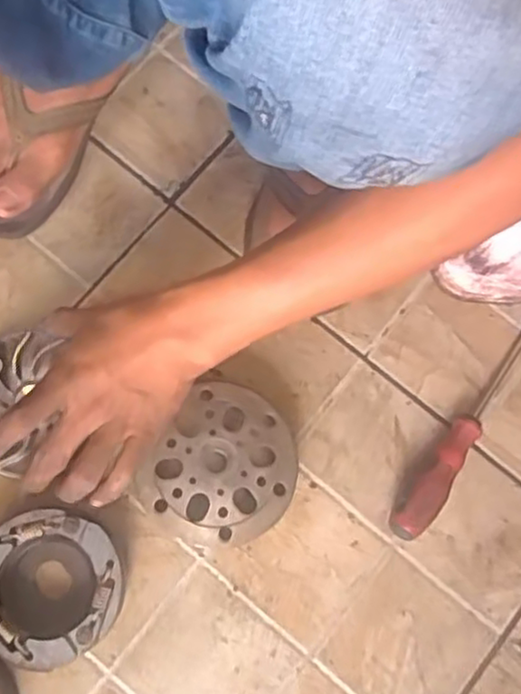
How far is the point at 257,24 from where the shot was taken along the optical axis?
17.7 cm

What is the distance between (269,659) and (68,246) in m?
0.349

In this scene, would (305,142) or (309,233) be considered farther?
(309,233)

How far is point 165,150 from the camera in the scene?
58.3 centimetres

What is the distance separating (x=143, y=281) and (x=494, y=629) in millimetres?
371

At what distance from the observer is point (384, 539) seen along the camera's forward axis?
0.533 meters

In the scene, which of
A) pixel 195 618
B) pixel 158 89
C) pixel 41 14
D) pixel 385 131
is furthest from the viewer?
pixel 158 89

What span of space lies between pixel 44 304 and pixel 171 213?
0.420 ft

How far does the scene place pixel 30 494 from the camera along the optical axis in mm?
489

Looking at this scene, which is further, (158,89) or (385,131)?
(158,89)

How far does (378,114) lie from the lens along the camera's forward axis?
18.5 centimetres

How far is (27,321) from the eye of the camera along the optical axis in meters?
0.535

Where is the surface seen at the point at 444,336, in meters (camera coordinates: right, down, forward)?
(0.145, -0.009, 0.575)

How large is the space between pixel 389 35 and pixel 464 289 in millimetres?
429

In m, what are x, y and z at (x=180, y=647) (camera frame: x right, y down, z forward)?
(-0.058, 0.215, 0.499)

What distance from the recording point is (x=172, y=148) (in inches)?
22.97

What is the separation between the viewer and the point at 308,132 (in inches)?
7.92

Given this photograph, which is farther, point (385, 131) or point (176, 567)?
point (176, 567)

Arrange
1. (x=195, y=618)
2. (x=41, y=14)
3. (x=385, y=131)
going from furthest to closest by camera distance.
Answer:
1. (x=195, y=618)
2. (x=41, y=14)
3. (x=385, y=131)

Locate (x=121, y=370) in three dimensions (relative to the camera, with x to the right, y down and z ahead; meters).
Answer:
(-0.092, 0.015, 0.450)

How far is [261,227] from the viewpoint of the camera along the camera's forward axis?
0.548m

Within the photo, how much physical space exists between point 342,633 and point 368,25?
0.450 metres

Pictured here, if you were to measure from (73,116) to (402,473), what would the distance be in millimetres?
378
